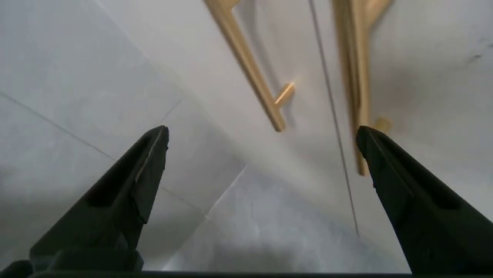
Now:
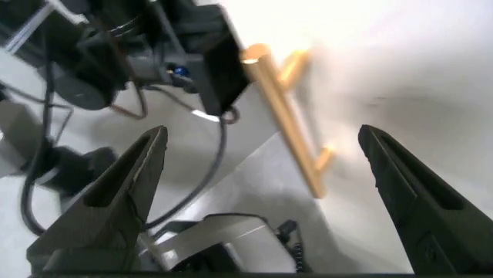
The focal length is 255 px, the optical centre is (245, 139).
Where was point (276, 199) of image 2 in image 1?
[254, 247]
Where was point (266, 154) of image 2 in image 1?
[236, 196]
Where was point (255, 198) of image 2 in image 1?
[232, 249]
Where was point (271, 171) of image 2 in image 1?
[244, 215]
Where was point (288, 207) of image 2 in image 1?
[269, 254]
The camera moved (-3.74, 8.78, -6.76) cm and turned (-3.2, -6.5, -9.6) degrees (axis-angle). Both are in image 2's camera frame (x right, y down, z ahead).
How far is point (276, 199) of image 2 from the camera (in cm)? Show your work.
In image 1: (254, 247)
Lens distortion: small
Corrected for the turn = (254, 247) rotated by (3.2, 6.5, 9.6) degrees = (266, 234)
Shift in y = 234 - 199 = 35 px
Pixels from centre = 234 - 139 = 95 px
Depth = (focal length · move down - pixels from centre · move ahead) / shift = (255 · 8.78 - 95 · (-6.76)) / 35 = (2238.9 - (-642.2)) / 35 = 2881.1 / 35 = 82.3 cm
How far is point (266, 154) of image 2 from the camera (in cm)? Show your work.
In image 1: (236, 196)
Lens distortion: small
Corrected for the turn = (236, 196) rotated by (3.2, 6.5, 9.6) degrees = (257, 181)
Shift in y = 181 - 154 = 27 px
Pixels from centre = 181 - 139 = 42 px
Depth = (focal length · move down - pixels from centre · move ahead) / shift = (255 · 8.78 - 42 · (-6.76)) / 27 = (2238.9 - (-283.92)) / 27 = 2522.82 / 27 = 93.4 cm
